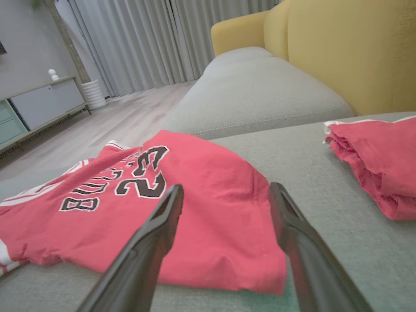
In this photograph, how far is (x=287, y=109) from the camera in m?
0.55

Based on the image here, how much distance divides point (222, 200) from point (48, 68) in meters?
3.41

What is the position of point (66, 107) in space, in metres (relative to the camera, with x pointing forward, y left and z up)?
(2.525, 1.578, 0.541)

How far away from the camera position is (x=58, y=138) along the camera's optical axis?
88.90 inches

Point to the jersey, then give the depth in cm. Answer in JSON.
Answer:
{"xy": [141, 207], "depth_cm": 25.0}

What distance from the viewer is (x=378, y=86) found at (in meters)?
0.47

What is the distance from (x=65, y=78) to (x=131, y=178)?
2.81 meters

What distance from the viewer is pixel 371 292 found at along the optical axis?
4.91 inches

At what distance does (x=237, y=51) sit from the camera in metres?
2.22

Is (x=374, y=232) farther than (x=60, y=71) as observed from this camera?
No

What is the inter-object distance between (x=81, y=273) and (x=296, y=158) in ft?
0.88

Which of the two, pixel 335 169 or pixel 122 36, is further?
pixel 122 36

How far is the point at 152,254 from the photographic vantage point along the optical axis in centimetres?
7.1

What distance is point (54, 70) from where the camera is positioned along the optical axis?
267.1cm

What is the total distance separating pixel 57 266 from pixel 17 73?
3.03 meters

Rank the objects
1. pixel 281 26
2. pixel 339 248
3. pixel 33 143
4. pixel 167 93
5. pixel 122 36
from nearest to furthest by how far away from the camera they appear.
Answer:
pixel 339 248, pixel 281 26, pixel 33 143, pixel 167 93, pixel 122 36

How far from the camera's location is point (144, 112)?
2.39 m

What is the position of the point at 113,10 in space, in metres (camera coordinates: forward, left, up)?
(3.249, 1.331, 2.061)
